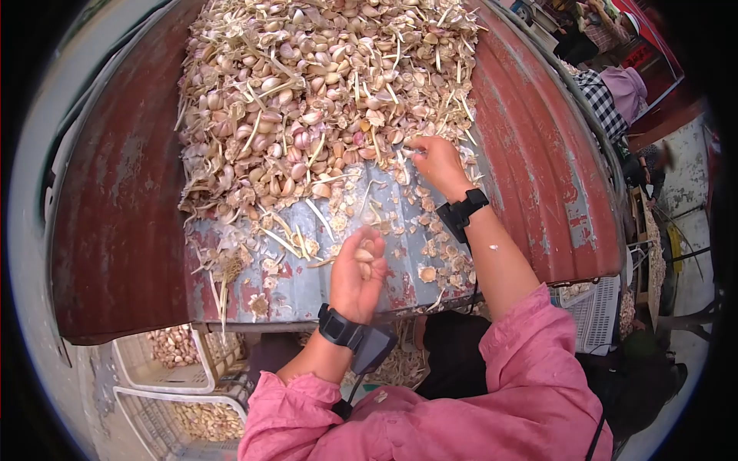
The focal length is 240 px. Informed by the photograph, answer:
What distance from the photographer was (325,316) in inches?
10.49

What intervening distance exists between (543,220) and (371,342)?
0.324m

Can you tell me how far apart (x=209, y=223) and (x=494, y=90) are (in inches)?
23.72

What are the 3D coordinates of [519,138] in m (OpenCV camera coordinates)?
(0.273, -0.166, 0.343)

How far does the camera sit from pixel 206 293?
30.6 centimetres

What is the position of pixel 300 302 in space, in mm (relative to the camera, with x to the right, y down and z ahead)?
(-102, 108, 332)

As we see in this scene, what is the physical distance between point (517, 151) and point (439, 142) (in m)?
0.166

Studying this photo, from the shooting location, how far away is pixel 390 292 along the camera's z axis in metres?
0.362

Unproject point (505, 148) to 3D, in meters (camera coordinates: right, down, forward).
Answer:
(0.260, -0.157, 0.380)

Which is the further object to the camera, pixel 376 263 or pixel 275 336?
pixel 275 336

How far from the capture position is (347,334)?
10.20 inches

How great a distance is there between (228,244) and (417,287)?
312 millimetres

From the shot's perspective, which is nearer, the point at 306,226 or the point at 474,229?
the point at 474,229

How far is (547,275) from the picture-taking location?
29.9cm

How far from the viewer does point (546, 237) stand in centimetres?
30.5

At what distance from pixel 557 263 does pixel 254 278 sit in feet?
1.559

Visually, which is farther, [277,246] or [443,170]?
[277,246]

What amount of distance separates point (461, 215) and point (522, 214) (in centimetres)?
16.0

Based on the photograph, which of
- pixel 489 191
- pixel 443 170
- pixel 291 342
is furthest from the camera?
pixel 489 191

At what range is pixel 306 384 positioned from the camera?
23.5 centimetres

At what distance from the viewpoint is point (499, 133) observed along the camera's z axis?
391mm

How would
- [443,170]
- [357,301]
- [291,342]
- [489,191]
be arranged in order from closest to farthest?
1. [357,301]
2. [443,170]
3. [291,342]
4. [489,191]

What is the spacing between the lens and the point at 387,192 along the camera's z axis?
417mm
